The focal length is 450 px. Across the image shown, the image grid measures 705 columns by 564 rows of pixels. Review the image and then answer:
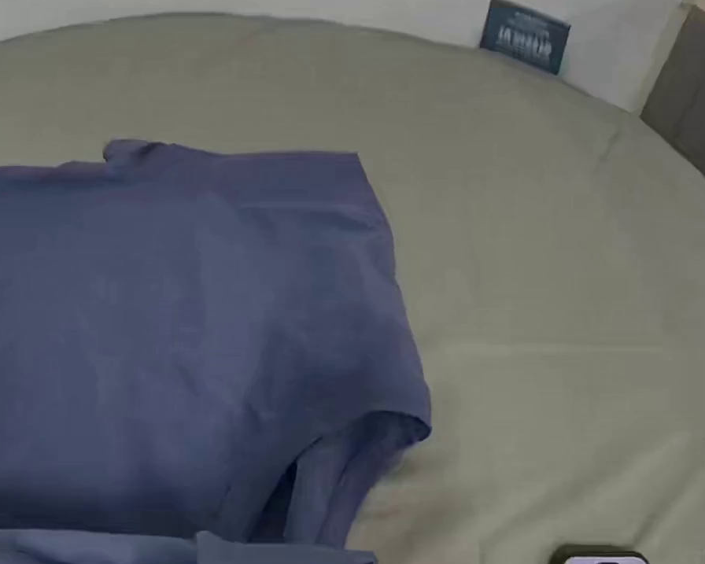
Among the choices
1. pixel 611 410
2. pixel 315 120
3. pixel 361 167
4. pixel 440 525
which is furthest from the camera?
pixel 315 120

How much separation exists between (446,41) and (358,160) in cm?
65.9

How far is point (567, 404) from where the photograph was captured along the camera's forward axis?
249 mm

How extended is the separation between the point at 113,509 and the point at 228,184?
0.735 feet

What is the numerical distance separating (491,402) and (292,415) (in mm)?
114

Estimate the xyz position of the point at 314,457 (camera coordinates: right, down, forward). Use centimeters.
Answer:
(-1.5, 7.5, 18.1)

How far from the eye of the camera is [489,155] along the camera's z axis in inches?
17.58

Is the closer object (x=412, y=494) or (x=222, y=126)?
(x=412, y=494)

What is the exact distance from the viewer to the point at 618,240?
1.287 ft

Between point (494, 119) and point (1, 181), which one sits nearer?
point (1, 181)

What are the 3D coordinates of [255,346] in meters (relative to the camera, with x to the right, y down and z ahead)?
(-0.048, 0.032, 0.219)

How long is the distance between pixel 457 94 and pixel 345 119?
0.213 metres

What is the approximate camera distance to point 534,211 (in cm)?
38.7

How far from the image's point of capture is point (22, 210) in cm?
25.3

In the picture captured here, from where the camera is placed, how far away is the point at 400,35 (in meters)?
0.786

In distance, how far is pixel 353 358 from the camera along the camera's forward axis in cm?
22.4

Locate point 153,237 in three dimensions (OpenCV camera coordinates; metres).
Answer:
(-0.117, -0.032, 0.255)

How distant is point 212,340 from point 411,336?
0.359ft

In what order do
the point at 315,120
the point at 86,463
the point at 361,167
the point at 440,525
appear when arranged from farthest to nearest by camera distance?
the point at 315,120
the point at 361,167
the point at 440,525
the point at 86,463

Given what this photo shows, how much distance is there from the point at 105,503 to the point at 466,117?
1.703 ft

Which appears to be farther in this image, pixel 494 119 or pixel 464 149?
pixel 494 119

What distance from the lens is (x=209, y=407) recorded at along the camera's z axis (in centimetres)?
19.4

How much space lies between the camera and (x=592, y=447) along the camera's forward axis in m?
0.233
